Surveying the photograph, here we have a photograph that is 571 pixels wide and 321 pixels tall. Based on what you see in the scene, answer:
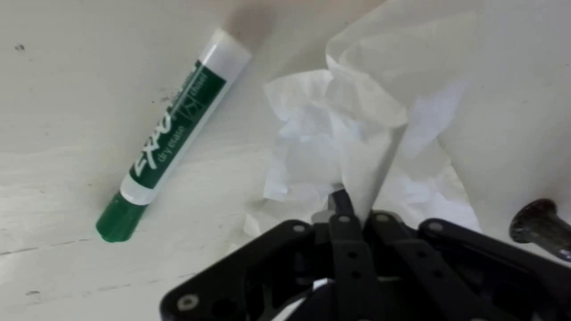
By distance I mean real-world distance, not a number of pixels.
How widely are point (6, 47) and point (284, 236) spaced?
0.447ft

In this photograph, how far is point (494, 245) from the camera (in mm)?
109

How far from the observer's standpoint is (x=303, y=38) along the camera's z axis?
15.8cm

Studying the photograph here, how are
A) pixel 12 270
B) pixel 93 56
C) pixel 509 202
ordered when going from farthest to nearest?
pixel 509 202 > pixel 12 270 > pixel 93 56

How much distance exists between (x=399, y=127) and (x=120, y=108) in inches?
5.02

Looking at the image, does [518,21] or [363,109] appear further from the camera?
[518,21]

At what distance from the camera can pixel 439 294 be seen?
80 millimetres

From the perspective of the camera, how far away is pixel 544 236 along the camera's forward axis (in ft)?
0.792

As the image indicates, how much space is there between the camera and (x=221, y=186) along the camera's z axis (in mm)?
183

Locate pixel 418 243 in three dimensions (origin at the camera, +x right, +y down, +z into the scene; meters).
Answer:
(0.042, 0.026, 0.104)

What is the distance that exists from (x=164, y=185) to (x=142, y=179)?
0.89 inches

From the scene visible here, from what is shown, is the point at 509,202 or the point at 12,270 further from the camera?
the point at 509,202

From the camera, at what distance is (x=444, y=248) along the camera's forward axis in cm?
11.3

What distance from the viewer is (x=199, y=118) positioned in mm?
150

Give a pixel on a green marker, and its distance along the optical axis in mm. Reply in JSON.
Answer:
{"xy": [169, 142], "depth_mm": 149}

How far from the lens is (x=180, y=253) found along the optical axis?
0.196 meters

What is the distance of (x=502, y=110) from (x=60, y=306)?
293mm

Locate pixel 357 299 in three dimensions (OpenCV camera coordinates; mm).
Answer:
(17, 33, 77)
